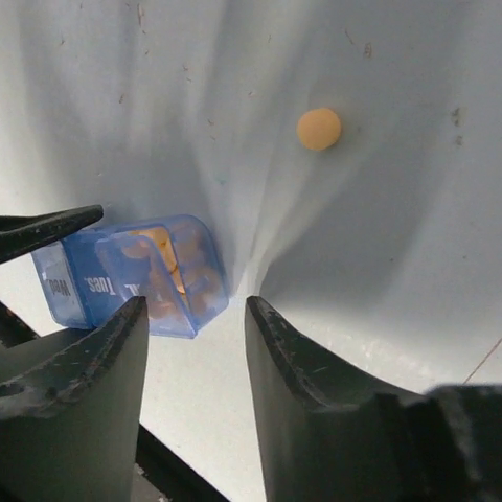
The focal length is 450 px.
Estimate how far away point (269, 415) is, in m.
0.096
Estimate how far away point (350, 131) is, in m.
0.113
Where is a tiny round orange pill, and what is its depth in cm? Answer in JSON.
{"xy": [319, 128], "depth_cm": 11.3}
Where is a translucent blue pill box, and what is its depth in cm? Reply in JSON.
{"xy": [150, 258], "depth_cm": 14.7}
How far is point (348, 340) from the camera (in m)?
0.135
